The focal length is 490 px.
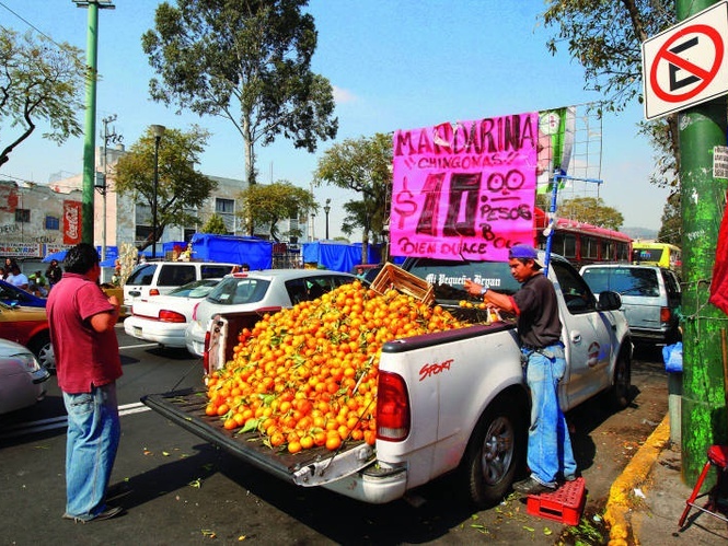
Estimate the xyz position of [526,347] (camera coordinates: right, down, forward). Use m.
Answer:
(1.29, 0.59, 3.97)

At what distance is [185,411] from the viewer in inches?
151

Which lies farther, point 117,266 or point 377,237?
point 377,237

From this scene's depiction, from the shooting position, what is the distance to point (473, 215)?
4.92 metres

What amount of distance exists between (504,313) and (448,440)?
184 cm

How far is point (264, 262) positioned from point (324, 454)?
23.8 meters

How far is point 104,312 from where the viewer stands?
342 centimetres

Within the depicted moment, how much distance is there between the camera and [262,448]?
319 centimetres

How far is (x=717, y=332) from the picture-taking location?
3731 mm

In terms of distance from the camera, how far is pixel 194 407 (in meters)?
3.99

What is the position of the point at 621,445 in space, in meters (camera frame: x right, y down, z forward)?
(2.72, 1.83, 5.29)

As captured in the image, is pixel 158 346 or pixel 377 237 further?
pixel 377 237

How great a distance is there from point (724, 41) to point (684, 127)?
2.05 ft

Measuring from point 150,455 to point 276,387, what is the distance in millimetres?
1839

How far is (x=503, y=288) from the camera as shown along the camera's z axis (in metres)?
4.93

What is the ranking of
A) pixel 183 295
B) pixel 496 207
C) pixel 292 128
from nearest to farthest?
pixel 496 207 → pixel 183 295 → pixel 292 128

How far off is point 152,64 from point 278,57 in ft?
24.1

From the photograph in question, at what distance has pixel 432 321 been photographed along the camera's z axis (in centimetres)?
431

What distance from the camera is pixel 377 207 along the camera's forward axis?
1395 inches

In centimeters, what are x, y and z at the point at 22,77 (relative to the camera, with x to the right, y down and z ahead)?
(-837, -480, 1193)

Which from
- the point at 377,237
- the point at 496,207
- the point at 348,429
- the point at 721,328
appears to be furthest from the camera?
the point at 377,237

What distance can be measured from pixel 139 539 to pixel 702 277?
4.39 meters

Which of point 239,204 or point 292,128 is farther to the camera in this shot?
point 239,204
